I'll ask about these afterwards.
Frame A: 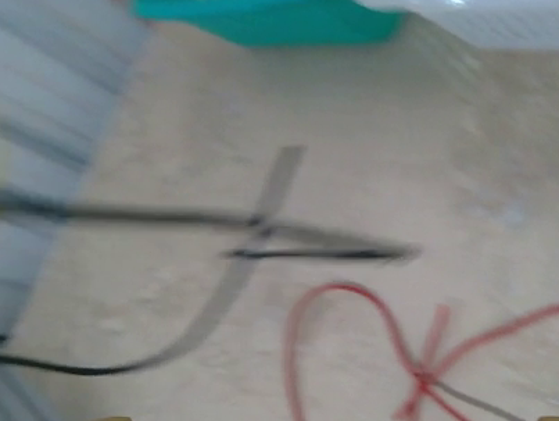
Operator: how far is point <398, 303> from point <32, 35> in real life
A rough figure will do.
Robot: 58 cm.
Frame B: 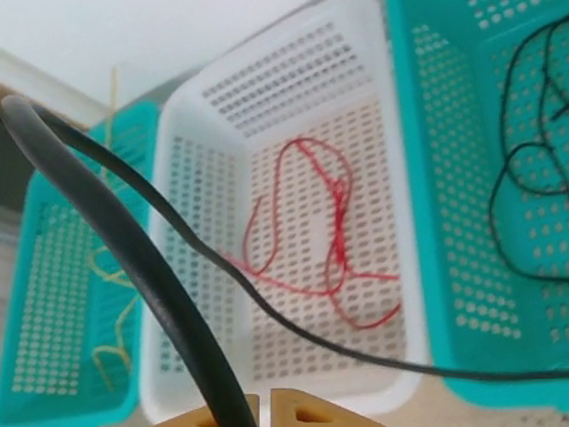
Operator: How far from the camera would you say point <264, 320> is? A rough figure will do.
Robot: 54 cm.
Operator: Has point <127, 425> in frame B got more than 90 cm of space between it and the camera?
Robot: No.
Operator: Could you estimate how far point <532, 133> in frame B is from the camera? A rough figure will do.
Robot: 44 cm.
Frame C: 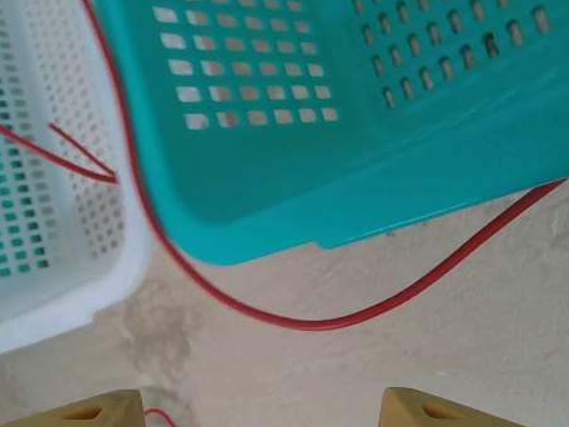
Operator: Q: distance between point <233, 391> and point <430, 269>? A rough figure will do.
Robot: 16 cm.
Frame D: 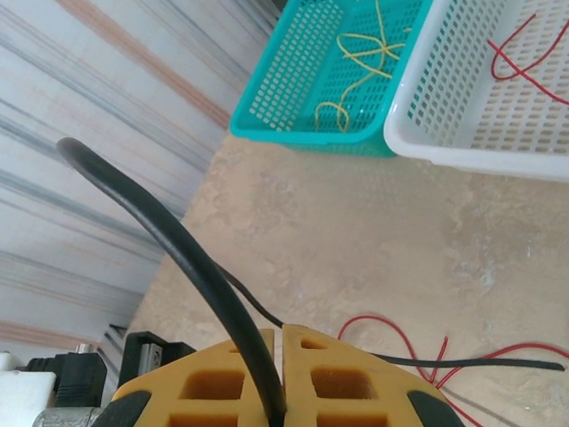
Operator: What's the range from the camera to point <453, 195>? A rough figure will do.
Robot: 44 cm.
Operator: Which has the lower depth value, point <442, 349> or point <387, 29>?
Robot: Point <442, 349>.
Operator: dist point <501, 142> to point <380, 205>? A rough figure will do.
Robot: 15 cm.
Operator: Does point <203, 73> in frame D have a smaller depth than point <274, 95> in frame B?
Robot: No.
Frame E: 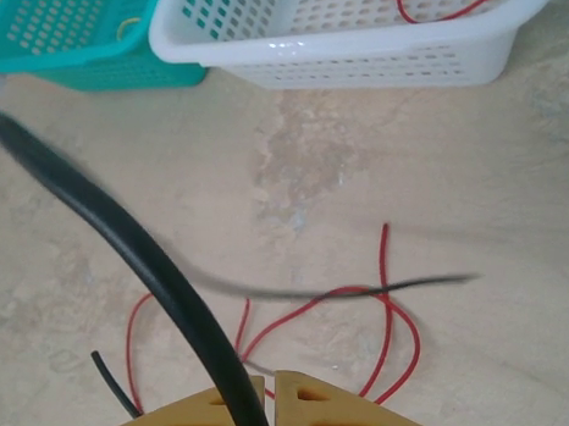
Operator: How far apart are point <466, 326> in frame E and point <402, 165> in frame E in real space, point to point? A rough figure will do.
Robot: 12 cm.
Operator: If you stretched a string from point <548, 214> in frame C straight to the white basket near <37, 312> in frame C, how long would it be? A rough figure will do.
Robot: 23 cm.
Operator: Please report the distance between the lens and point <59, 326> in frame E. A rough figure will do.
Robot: 45 cm.
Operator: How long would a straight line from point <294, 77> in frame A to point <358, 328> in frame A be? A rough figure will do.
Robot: 25 cm.
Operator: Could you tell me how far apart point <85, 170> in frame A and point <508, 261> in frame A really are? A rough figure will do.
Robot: 61 cm.
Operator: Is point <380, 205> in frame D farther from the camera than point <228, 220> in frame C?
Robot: Yes.
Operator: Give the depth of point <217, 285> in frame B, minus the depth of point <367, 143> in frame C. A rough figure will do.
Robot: 33 cm.
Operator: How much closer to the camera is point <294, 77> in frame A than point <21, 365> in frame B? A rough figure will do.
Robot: 14 cm.
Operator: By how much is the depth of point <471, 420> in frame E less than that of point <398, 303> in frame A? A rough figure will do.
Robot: 8 cm.
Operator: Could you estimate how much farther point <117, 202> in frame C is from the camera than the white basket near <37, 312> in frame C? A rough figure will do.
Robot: 12 cm.
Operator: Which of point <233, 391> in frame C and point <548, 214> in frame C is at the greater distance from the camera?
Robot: Point <233, 391> in frame C.
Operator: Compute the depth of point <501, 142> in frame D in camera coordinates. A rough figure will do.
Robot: 42 cm.
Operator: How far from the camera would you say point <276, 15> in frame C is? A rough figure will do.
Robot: 22 cm.
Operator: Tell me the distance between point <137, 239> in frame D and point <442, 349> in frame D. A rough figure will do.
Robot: 59 cm.
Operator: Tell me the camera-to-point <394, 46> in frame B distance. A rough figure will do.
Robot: 42 cm.
